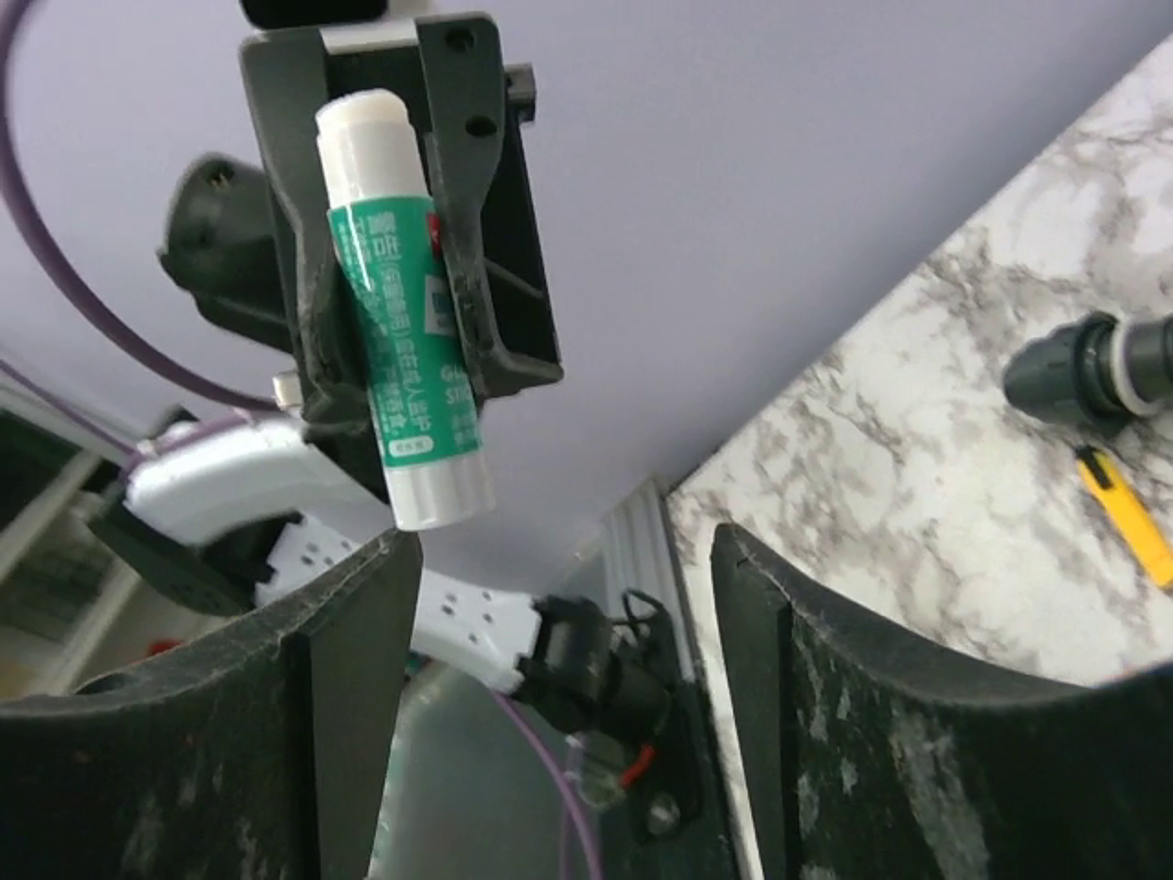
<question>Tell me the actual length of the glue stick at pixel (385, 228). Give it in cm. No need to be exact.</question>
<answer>8 cm.</answer>
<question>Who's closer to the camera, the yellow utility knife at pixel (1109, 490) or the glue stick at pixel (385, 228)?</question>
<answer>The glue stick.</answer>
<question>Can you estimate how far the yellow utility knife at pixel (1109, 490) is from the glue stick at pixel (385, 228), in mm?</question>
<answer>431 mm.</answer>
